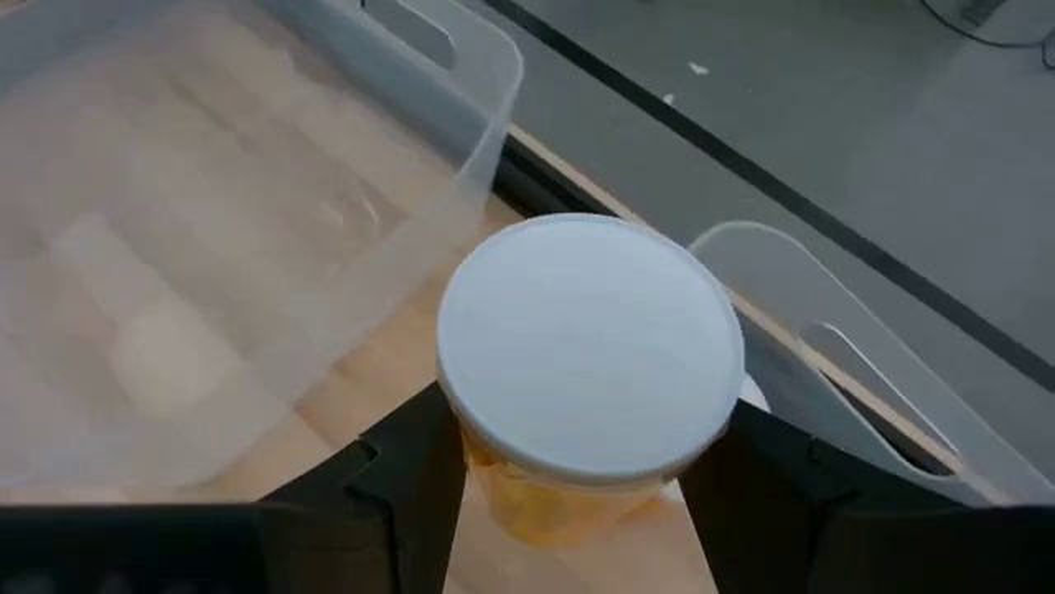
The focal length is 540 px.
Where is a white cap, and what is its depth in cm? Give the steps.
Location: (587, 335)
Endpoints: (439, 349), (742, 349)
Apparent span = 742 - 439 = 303 px
Real span ≈ 4.5 cm
Distance from the camera = focal length * real span / apparent span = 540 * 4.5 / 303 = 8.0 cm
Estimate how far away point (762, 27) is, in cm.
172.8
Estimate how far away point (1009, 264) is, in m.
1.400
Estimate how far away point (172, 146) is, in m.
0.251
